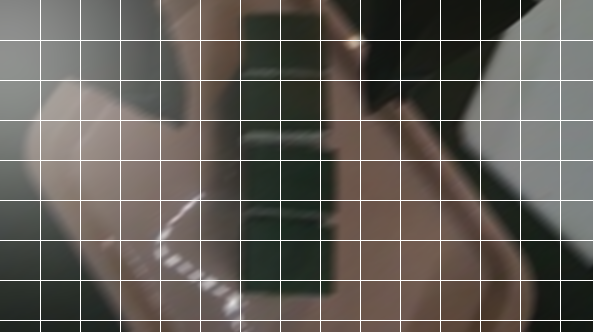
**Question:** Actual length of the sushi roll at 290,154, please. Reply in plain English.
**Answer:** It measures roughly 3.4 cm.

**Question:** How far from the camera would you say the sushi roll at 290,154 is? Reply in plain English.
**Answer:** The camera is 16.3 cm from the sushi roll at 290,154.

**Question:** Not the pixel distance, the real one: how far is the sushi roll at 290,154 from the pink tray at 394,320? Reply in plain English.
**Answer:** Best guess: 8.3 cm.

